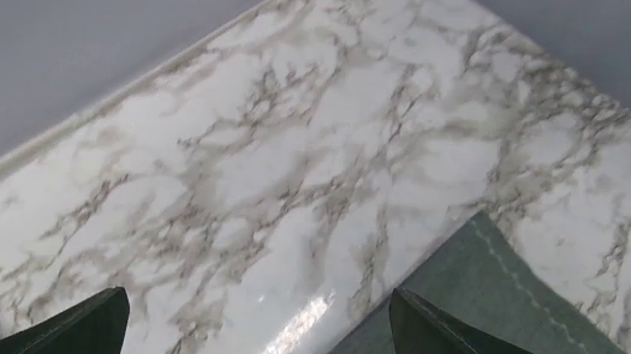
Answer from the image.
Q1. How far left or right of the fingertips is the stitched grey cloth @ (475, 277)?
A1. Right by 20.7 centimeters.

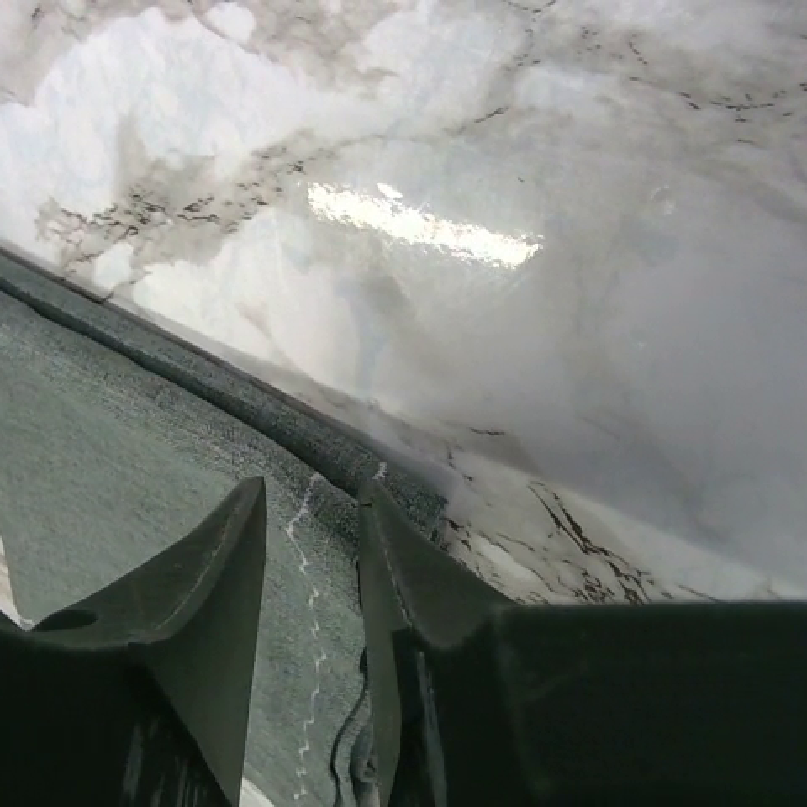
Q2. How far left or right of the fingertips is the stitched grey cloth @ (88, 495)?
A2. Left by 10.4 centimeters.

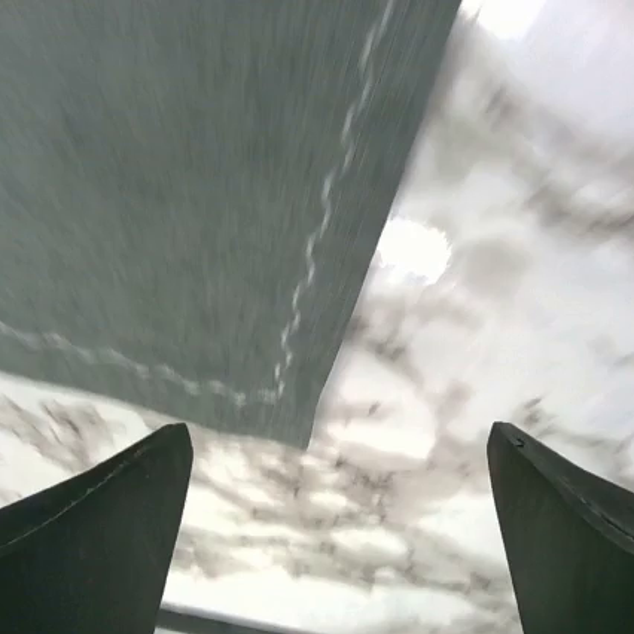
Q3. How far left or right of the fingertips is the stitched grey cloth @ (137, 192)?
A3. Left by 7.2 centimeters.

